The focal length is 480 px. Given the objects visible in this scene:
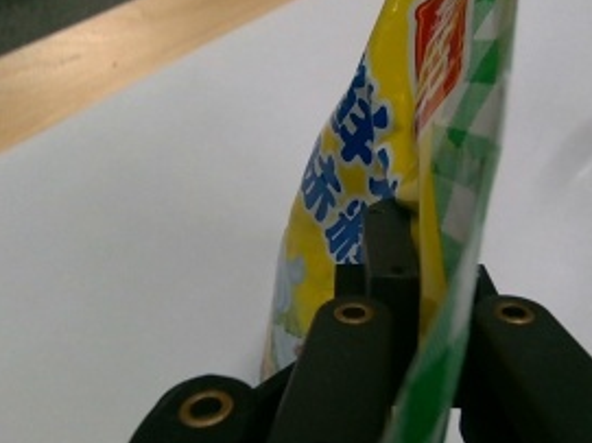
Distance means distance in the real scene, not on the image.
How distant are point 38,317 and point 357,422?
0.758 feet

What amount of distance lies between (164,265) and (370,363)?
8.28 inches

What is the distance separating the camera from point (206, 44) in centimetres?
33.5

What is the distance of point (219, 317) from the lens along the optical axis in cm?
24.9

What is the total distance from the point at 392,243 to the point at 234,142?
0.218 metres

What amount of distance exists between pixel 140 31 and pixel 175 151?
0.404ft

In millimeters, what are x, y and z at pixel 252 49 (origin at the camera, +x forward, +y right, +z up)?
(337, -29, 119)

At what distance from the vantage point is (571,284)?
0.272 metres

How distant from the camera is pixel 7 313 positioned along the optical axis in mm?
244

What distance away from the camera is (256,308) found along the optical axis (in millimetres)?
252

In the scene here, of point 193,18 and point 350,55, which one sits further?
point 193,18

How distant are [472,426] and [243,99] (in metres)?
0.274

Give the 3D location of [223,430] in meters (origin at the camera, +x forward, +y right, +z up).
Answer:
(0.058, -0.008, -0.025)

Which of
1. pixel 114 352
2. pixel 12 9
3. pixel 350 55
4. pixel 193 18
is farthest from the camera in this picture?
pixel 12 9

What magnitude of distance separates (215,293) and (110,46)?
0.676 feet

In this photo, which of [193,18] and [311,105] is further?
[193,18]

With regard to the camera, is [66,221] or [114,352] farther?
[66,221]

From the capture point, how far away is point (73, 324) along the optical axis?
0.243 metres

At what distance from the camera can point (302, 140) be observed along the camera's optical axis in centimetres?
30.4

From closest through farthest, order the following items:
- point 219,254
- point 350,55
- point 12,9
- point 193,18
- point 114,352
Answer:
point 114,352
point 219,254
point 350,55
point 193,18
point 12,9

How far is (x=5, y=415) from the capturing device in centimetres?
22.3

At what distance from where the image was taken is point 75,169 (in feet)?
0.930

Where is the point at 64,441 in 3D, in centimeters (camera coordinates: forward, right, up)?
(21.9, -10.0, -9.7)
